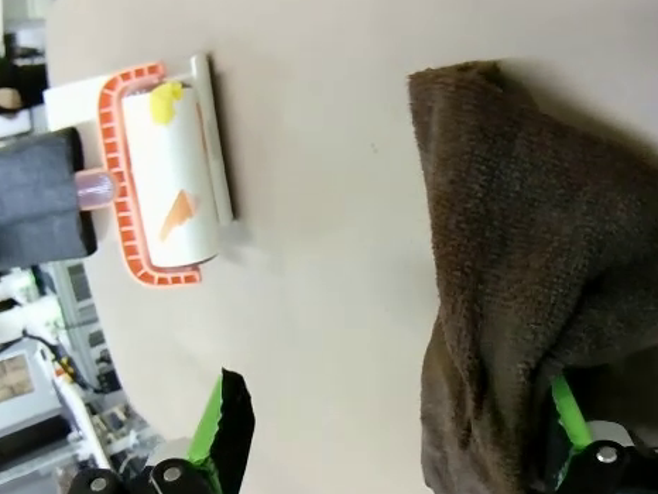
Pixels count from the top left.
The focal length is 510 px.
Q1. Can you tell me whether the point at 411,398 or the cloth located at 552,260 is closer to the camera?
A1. The cloth located at 552,260 is nearer.

